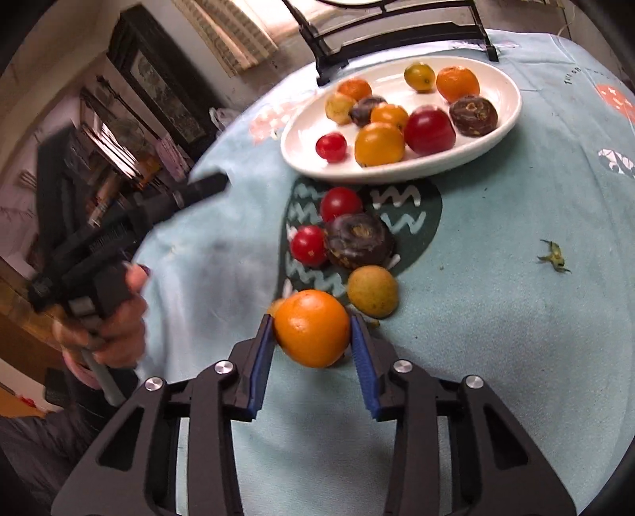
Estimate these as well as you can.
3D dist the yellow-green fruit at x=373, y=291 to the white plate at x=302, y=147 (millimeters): 191
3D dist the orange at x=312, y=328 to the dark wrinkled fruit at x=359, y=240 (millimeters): 60
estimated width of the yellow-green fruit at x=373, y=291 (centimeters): 2.7
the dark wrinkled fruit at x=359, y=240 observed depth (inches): 5.5
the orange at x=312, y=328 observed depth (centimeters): 10.5
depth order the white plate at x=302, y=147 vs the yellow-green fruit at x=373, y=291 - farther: white plate
